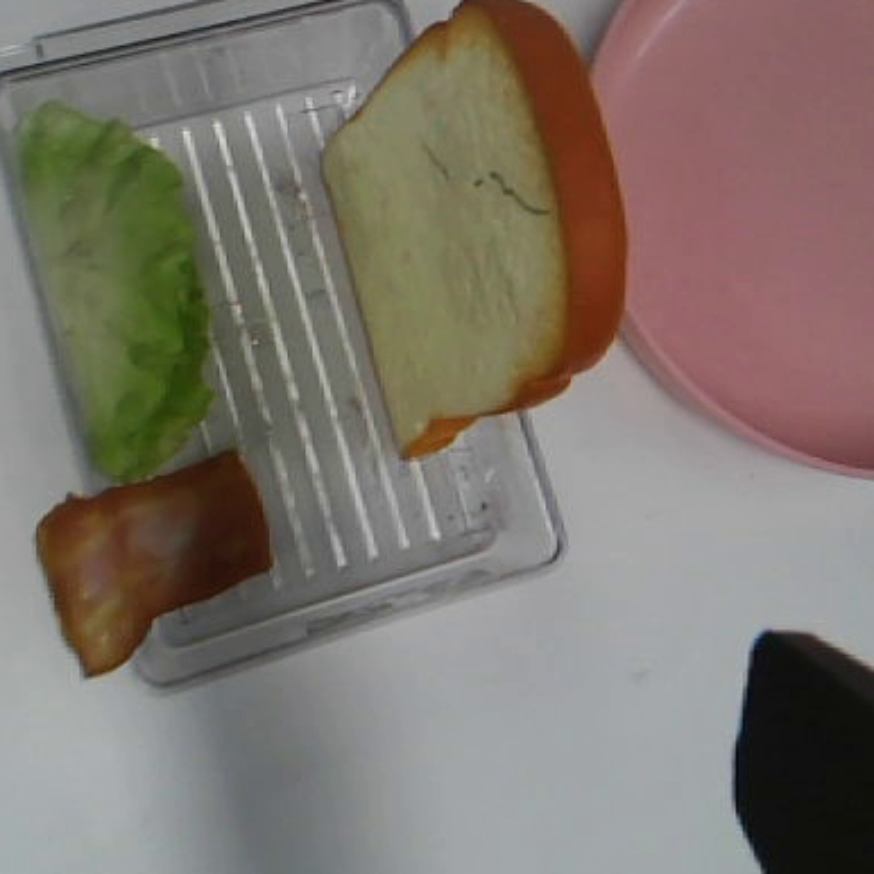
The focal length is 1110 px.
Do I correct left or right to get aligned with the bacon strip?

left

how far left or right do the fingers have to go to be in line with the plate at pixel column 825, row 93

right 192 mm

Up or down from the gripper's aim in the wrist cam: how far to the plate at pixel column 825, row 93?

up 39 mm

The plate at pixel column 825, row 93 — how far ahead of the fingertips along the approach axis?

325 mm

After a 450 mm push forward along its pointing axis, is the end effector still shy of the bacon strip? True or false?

false

